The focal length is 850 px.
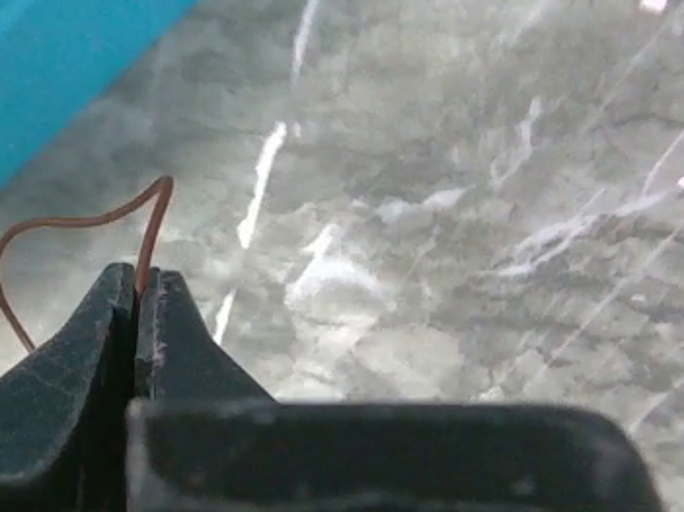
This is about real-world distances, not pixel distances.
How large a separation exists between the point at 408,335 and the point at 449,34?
6.6 centimetres

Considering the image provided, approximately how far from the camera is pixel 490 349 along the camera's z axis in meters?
0.189

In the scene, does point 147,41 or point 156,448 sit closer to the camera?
point 156,448

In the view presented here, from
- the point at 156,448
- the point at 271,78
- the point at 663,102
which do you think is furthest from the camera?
the point at 271,78

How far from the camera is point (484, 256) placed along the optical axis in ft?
0.616

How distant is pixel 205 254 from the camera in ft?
0.677

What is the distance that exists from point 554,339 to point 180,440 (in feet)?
0.522

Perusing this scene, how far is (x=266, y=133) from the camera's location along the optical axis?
200 mm

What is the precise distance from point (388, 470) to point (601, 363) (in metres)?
0.156

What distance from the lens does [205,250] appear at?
0.206 m

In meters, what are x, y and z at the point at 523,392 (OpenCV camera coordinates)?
(0.036, 0.028, 0.187)

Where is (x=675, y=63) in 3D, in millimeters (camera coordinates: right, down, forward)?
(63, -38, 175)

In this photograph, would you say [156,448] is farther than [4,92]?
No

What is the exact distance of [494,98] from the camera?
18.5 centimetres

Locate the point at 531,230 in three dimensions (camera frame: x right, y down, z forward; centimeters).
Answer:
(3.8, -0.6, 18.5)

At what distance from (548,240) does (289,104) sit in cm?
6.4

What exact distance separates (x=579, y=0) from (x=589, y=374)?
0.075 metres

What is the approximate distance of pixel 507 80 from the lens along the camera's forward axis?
18.4 centimetres

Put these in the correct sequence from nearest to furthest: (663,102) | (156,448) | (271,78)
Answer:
(156,448), (663,102), (271,78)

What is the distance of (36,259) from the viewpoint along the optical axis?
0.727 ft

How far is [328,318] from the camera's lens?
0.650 feet

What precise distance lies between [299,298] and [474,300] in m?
0.039

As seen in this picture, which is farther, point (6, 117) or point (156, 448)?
point (6, 117)
